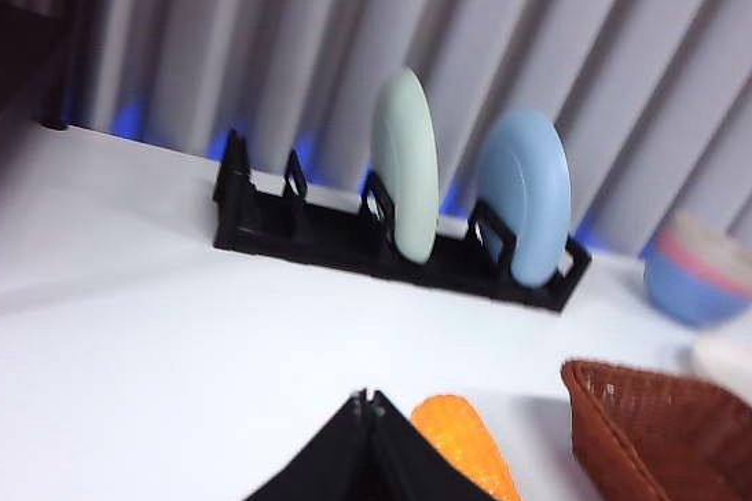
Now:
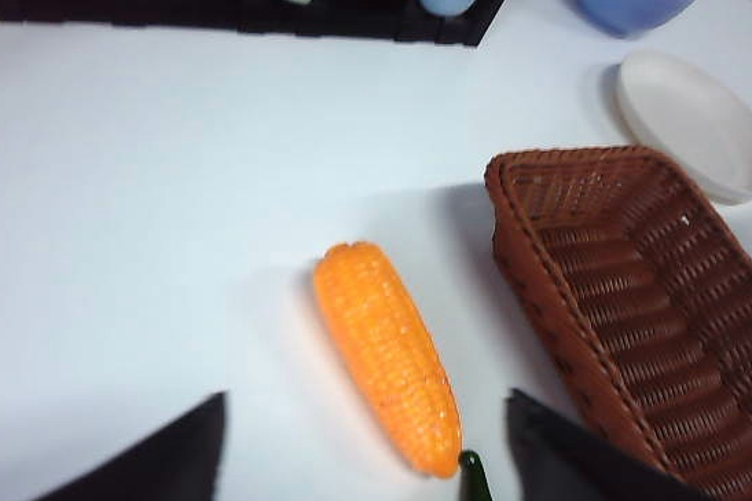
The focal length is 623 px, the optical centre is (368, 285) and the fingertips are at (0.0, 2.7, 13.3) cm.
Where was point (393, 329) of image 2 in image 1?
[474, 452]
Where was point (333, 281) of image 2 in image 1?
[427, 416]
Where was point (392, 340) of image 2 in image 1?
[472, 459]
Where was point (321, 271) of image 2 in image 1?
[418, 410]
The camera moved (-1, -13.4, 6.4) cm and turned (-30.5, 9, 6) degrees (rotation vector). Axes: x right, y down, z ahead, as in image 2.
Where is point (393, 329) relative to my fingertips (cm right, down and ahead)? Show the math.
In image 1: (474, 452)
Lens distortion: small
With the camera's turn undone = (474, 452) rotated by (30.5, -9, -6) degrees = (372, 105)
Parallax in y = 105 - 329 = -224 px
Pixels from centre = 105 - 285 = -180 px
Depth = (focal length × move down - pixels from centre × move ahead) / parallax = (623 × (-13.4) - (-180) × 6.4) / (-224) = (-8348.2 - (-1152)) / (-224) = -7196.2 / (-224) = 32.1 cm
Right of the camera = (x - centre x) × depth / focal length = (393 - 368) × 32.1 / 623 = 1.3 cm
Down from the camera = (y - centre y) × depth / focal length = (329 - 285) × 32.1 / 623 = 2.3 cm
From the fingertips = (right, down, depth) - fingertips = (1.3, 2.3, 32.1) - (0.0, 2.7, 13.3) = (1.3, -0.4, 18.8) cm
Between the fingers? no
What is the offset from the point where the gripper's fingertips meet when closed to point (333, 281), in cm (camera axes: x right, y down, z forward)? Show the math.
In image 1: (427, 416)
Lens distortion: small
With the camera's turn undone = (427, 416) rotated by (30.5, -9, -6) degrees = (323, 73)
Parallax in y = 73 - 281 = -208 px
Pixels from centre = 73 - 285 = -212 px
Depth = (focal length × move down - pixels from centre × move ahead) / parallax = (623 × (-13.4) - (-212) × 6.4) / (-208) = (-8348.2 - (-1356.8)) / (-208) = -6991.4 / (-208) = 33.6 cm
Right of the camera = (x - centre x) × depth / focal length = (333 - 368) × 33.6 / 623 = -1.9 cm
Down from the camera = (y - centre y) × depth / focal length = (281 - 285) × 33.6 / 623 = -0.2 cm
From the fingertips = (right, down, depth) - fingertips = (-1.9, -0.2, 33.6) - (0.0, 2.7, 13.3) = (-1.9, -2.9, 20.3) cm
Between the fingers? no
